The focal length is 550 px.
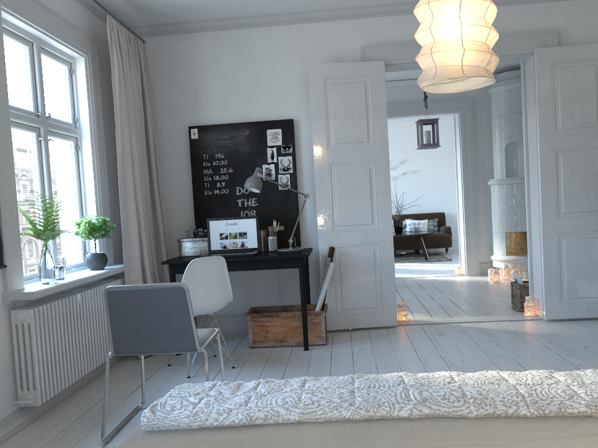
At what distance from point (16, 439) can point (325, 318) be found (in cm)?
236

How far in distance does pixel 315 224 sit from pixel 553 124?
7.26 feet

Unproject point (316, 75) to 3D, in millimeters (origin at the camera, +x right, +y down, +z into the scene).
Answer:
(155, -1281, 4766)

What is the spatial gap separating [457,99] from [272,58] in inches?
147

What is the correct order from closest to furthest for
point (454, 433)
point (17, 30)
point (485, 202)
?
1. point (454, 433)
2. point (17, 30)
3. point (485, 202)

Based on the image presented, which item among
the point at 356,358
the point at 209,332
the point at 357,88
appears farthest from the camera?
the point at 357,88

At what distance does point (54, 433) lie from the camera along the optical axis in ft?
9.49

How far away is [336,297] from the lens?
15.9 ft

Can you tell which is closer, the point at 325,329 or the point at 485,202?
the point at 325,329

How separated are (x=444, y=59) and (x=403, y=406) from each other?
4.62ft

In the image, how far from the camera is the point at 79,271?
13.2ft

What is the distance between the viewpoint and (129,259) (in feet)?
14.0

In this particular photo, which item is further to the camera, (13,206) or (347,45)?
(347,45)

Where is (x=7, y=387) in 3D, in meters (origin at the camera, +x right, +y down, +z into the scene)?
(-1.59, 0.89, 2.97)

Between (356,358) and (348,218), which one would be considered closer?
(356,358)

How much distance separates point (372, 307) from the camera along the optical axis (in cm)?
486

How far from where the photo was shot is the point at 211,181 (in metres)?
4.98

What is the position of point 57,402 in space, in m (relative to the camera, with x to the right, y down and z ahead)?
(-1.49, 1.10, 3.37)

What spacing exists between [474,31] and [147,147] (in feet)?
10.8

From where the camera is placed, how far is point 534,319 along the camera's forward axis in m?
4.88

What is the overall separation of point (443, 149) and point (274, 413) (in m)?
11.0

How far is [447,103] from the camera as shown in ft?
25.5

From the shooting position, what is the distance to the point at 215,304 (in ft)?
12.6
